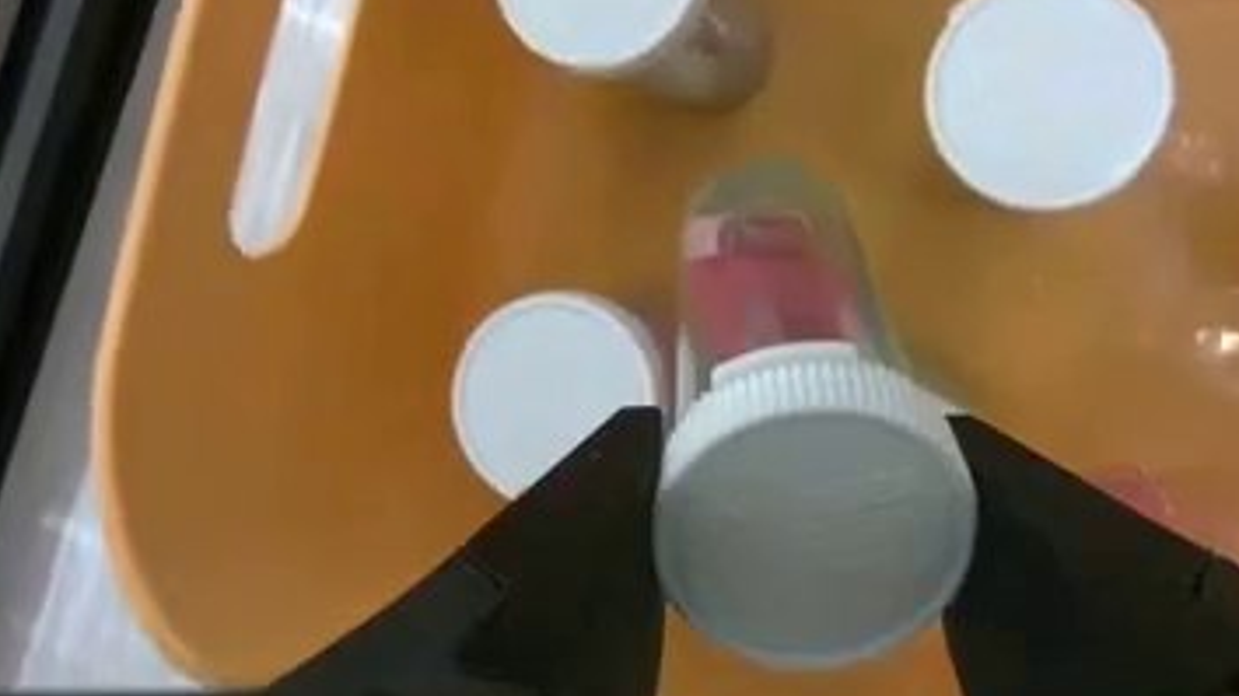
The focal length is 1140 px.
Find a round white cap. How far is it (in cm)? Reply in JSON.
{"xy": [561, 361], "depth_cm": 14.0}
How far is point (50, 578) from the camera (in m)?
0.234
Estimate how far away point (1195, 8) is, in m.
0.179
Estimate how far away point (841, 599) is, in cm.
9.6
